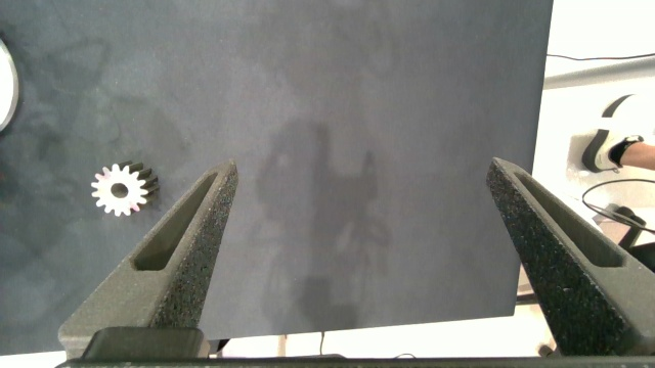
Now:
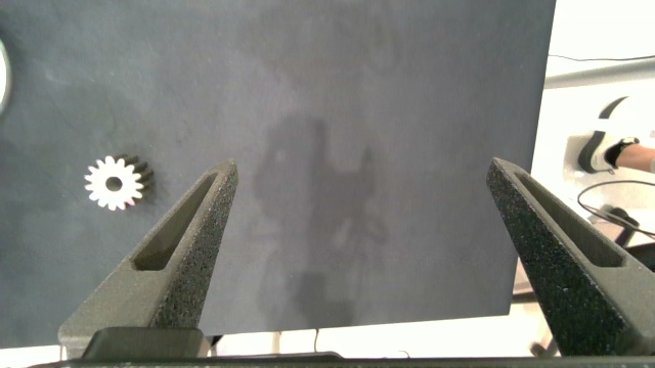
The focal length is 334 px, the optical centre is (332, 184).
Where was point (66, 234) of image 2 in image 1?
[73, 241]
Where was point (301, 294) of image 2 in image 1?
[305, 298]
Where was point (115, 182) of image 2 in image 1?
[120, 188]
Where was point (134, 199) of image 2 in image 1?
[139, 205]
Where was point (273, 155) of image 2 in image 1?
[276, 160]
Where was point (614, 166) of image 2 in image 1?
[619, 164]
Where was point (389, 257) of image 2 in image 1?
[392, 259]
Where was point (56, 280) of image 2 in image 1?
[64, 286]
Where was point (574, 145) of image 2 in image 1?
[578, 144]
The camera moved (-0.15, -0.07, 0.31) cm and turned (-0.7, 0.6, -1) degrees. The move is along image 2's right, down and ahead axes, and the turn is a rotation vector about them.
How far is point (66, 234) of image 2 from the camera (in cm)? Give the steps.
In image 1: (73, 241)
Lens distortion: small
Without the rotation = (73, 241) rotated by (0.7, -0.6, 1) degrees = (67, 233)
Shift in x = 67 - 66 = 1 px, too small to triangulate
Depth ≈ 33.8 cm
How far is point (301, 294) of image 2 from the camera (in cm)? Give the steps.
In image 1: (305, 298)
Lens distortion: small
Without the rotation = (305, 298) rotated by (0.7, -0.6, 1) degrees = (300, 293)
Shift in x = 300 - 301 = -1 px, too small to triangulate
Depth ≈ 38.8 cm
